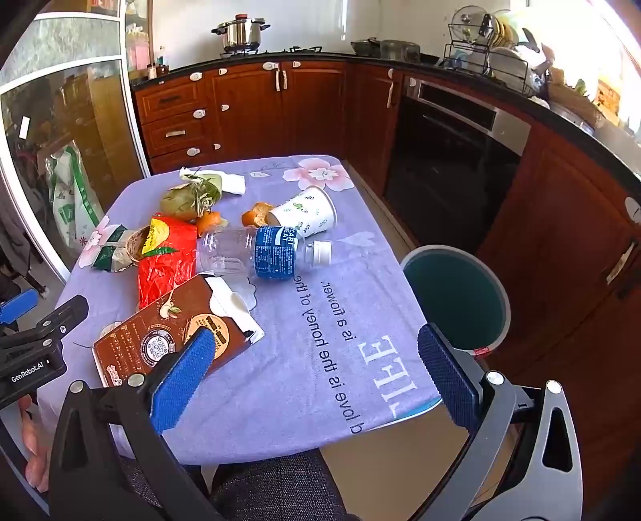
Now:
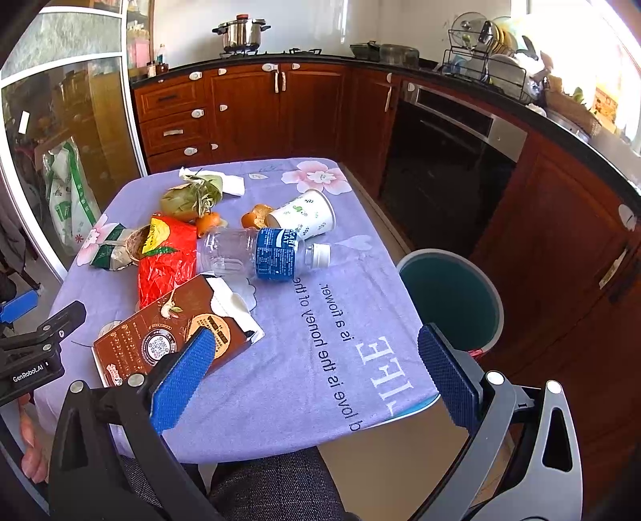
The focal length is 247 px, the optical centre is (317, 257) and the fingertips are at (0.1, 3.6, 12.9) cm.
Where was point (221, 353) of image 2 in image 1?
[220, 354]
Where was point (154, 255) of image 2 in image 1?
[154, 256]
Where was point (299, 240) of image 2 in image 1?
[299, 238]
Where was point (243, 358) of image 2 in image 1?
[243, 359]
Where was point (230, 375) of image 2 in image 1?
[230, 375]
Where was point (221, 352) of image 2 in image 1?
[220, 353]
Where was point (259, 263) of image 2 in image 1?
[258, 262]
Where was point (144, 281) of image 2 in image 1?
[144, 281]
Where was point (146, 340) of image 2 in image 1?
[145, 340]
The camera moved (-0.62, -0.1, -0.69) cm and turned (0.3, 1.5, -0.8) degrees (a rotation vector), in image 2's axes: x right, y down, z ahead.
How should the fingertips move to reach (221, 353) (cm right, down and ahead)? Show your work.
Same point in image 1: (220, 354)
Lens distortion: significant, but it mostly cancels in the depth
Corrected for the turn = (220, 354) rotated by (-0.3, -1.5, 0.8) degrees = (211, 355)
Shift in x = 211 - 221 = -10 px
Pixels from centre = 211 - 317 = -106 px
Depth = (focal length * move right - pixels from centre * move ahead) / shift = (247 * (-0.62) - (-106) * (-0.69)) / (-10) = (-153.14 - 73.14) / (-10) = -226.28 / (-10) = 22.6 cm
Right of the camera ~ -9.8 cm
Down from the camera ~ 9.9 cm
From the fingertips = (right, down, depth) - fingertips = (-9.8, 9.9, 22.6) - (0.1, 3.6, 12.9) = (-9.9, 6.3, 9.7) cm
Between the fingers? no
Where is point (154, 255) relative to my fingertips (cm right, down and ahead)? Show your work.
Same point in image 1: (154, 256)
Lens distortion: too large to triangulate
Estimated depth ~ 27.3 cm
Right of the camera ~ -21.3 cm
Down from the camera ~ -0.2 cm
From the fingertips = (right, down, depth) - fingertips = (-21.3, -0.2, 27.3) - (0.1, 3.6, 12.9) = (-21.4, -3.8, 14.4) cm
Between the fingers? no
